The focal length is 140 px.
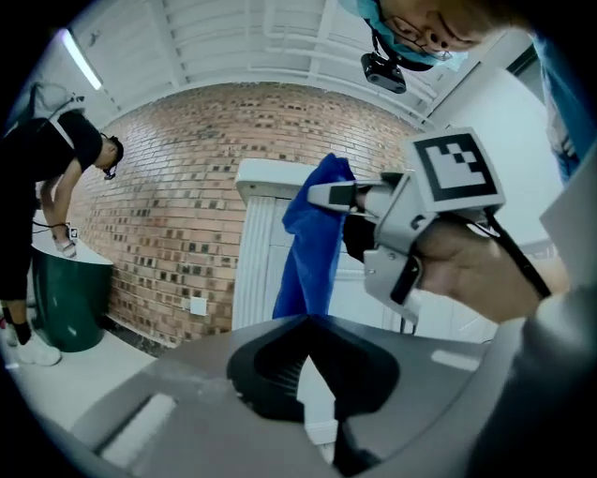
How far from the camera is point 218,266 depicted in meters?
0.650

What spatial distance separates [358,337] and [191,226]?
2.864 feet

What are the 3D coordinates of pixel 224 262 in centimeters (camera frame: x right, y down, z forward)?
(-36.8, 11.7, 65.7)

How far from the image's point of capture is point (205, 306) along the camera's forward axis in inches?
23.51

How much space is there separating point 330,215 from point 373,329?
0.124 meters

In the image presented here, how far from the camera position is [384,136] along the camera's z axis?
3.374ft

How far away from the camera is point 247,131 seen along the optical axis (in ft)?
2.778

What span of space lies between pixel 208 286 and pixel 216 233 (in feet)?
0.880

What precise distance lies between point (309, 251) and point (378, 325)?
0.241 m

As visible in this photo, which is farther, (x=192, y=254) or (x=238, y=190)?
(x=192, y=254)

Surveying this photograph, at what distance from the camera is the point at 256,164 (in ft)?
0.742

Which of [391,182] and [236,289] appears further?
[236,289]

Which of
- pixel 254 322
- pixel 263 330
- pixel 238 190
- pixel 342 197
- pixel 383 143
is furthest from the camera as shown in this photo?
pixel 383 143

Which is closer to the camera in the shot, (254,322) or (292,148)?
(254,322)

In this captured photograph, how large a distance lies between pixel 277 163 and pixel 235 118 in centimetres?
111.8

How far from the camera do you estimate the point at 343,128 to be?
964 mm

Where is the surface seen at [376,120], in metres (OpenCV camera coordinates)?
(0.760, -1.197, 1.074)

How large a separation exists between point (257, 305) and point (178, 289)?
0.689 m

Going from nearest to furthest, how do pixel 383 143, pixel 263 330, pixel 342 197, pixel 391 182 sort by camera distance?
pixel 263 330, pixel 391 182, pixel 342 197, pixel 383 143

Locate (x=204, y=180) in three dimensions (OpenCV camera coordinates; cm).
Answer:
(-55.9, -35.2, 73.6)

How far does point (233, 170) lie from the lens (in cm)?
77.0

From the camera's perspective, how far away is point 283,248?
0.249m

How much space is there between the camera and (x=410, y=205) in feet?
0.292
